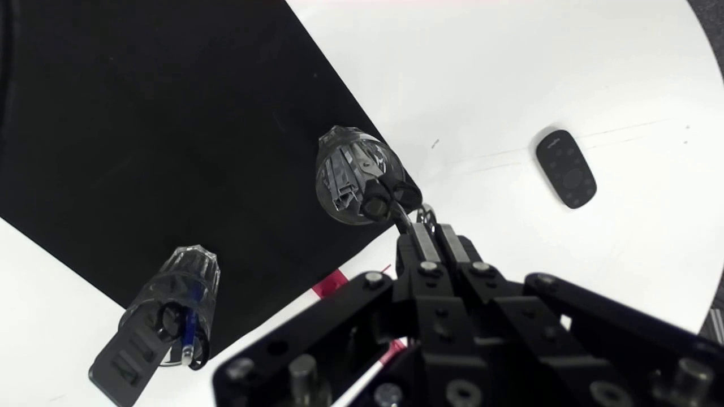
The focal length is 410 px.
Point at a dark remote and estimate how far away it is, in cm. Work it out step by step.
Pixel: (559, 154)
Edge pixels: (549, 179), (584, 158)
Size in pixels = √((584 - 549)² + (179 - 158)²) = 41 px
True size ≈ 5.1 cm
Depth = focal length × true size / size in pixels = 410 × 5.1 / 41 = 51.0 cm
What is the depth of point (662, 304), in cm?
66.6
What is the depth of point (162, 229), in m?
0.47
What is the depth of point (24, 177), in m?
0.42
